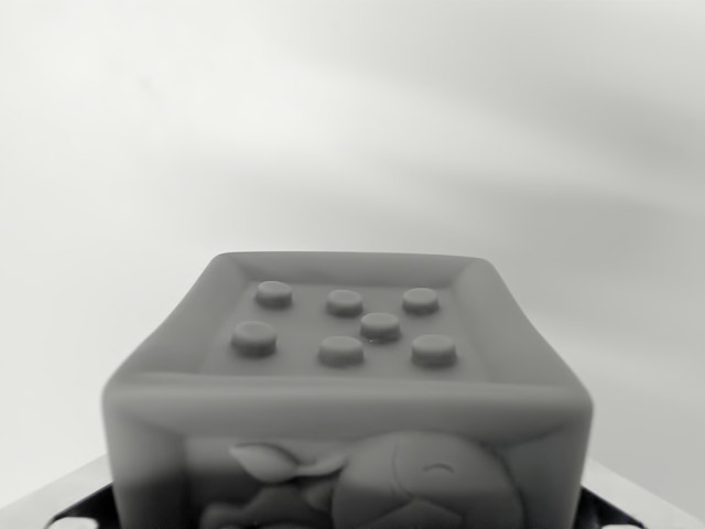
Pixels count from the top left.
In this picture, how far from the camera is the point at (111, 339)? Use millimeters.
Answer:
Its depth is about 255 mm.
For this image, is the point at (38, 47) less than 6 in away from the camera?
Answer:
Nope.
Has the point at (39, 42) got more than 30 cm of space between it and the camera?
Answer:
Nope.
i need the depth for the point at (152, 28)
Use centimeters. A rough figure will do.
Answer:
22 cm, roughly.
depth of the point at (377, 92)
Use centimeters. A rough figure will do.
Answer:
Estimated at 23 cm.
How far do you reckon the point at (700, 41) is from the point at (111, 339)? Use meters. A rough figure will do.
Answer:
0.29 m or so.
